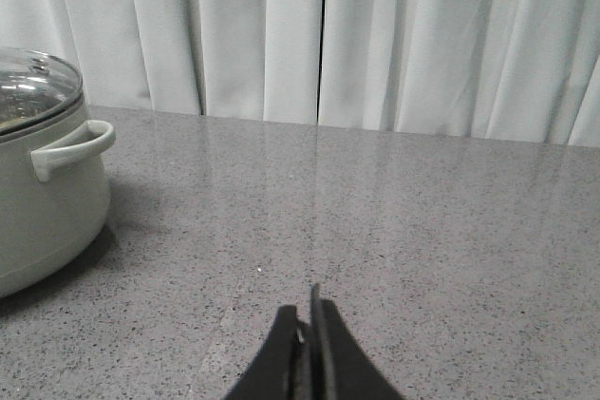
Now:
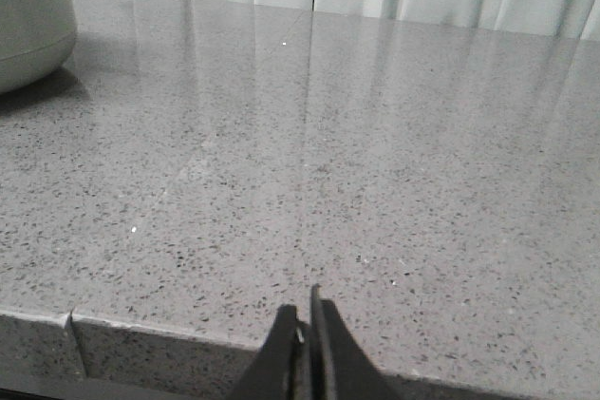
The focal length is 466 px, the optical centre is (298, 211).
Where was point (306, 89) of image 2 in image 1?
[311, 239]
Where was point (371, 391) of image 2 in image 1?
on the gripper
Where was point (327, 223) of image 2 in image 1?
out of view
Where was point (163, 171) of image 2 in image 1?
[188, 362]
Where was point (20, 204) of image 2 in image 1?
out of view
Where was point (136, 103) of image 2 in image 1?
[162, 271]
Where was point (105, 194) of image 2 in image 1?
[141, 396]
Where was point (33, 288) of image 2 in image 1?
out of view
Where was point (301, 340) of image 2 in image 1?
on the gripper
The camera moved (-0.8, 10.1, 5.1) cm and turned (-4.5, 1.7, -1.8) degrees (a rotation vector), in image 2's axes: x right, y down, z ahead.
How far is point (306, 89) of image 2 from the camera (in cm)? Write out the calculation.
Same point in image 1: (311, 239)
Lens distortion: small
Corrected for the turn = (311, 239) rotated by (4.5, -1.7, 1.8) degrees = (297, 203)
Disparity in y = 203 - 89 = 114 px
Pixels from centre = 203 - 211 = -8 px
Depth = (focal length · move down - pixels from centre · move ahead) / disparity = (466 · 10.1 - (-8) · 5.1) / 114 = (4706.6 - (-40.8)) / 114 = 4747.4 / 114 = 41.6 cm
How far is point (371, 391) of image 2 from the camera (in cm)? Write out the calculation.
Same point in image 1: it moves with the camera, so can't triangulate
Estimated depth ≈ 7.5 cm
